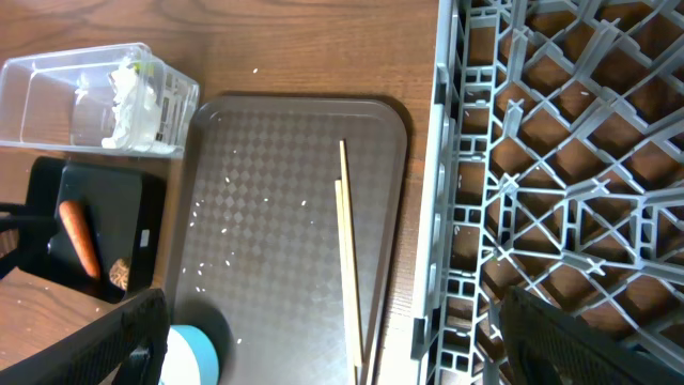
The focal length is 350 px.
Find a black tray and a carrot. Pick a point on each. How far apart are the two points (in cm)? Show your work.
Black tray: at (118, 193), depth ~ 53.7 cm
Carrot: at (78, 237), depth ~ 52.9 cm
Gap across the image ~ 9.0 cm
Depth gap = 53.7 - 52.9 = 0.8 cm
Distance = sqrt(gap across the image**2 + depth gap**2) = sqrt(9.0**2 + 0.8**2) = 9.0 cm
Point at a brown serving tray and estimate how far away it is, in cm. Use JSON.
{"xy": [289, 214], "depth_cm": 41.3}
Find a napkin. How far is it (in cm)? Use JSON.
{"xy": [131, 96], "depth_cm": 41.1}
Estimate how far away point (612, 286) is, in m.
0.278
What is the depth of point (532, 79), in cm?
32.2
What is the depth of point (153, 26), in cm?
54.8
